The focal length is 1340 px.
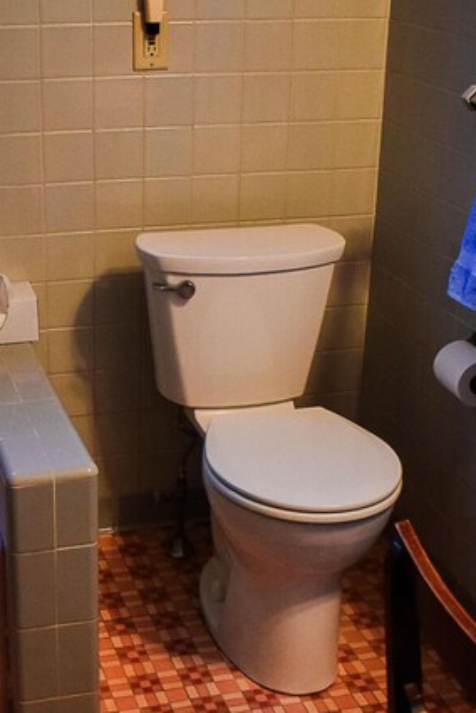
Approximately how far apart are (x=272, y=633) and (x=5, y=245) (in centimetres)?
105

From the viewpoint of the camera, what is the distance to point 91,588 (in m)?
2.47

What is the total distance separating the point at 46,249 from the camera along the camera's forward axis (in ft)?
10.0

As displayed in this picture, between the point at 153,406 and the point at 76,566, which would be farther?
the point at 153,406

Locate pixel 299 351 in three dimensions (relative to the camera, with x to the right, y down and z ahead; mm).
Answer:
(135, -10, 3006)

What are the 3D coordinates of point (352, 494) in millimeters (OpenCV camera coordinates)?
(216, 261, 2556)

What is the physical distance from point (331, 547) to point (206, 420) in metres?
0.51

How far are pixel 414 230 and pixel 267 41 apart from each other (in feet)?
1.78

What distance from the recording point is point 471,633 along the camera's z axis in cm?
135

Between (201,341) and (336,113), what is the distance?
67 centimetres

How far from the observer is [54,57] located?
291cm

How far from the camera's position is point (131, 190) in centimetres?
307

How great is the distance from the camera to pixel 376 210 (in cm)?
329

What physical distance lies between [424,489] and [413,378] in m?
0.26

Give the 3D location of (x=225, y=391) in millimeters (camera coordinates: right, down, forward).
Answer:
(-29, 78, 2972)

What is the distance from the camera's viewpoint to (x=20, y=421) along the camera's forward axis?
8.44 ft

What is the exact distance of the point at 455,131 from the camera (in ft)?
9.45

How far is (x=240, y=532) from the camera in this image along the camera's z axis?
103 inches

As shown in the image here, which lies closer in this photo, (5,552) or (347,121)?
(5,552)

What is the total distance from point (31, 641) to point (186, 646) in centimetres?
51

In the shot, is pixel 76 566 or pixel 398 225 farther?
pixel 398 225
